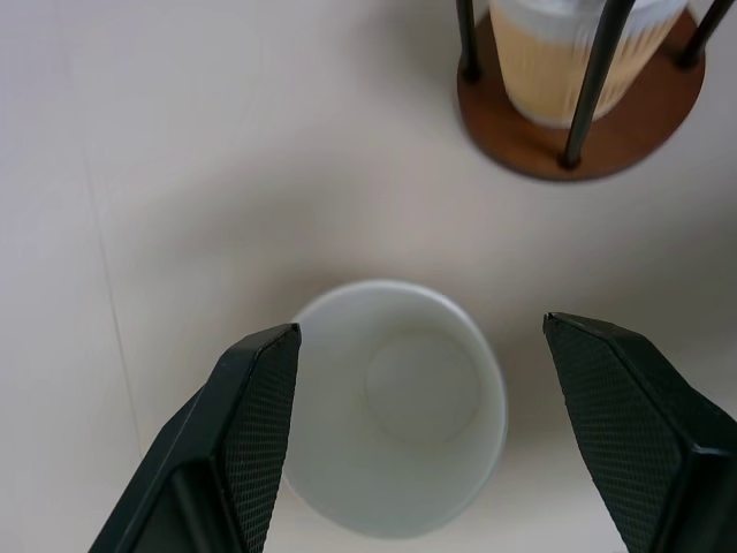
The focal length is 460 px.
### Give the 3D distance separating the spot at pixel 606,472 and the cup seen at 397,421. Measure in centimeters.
11.9 cm.

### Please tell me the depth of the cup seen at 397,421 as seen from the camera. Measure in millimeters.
191 mm.

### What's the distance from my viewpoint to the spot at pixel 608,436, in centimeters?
7.7 cm.

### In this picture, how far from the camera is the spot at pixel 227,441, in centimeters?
6.3 cm.

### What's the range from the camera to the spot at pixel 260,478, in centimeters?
7.5 cm.

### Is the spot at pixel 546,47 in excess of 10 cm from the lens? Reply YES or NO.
YES.

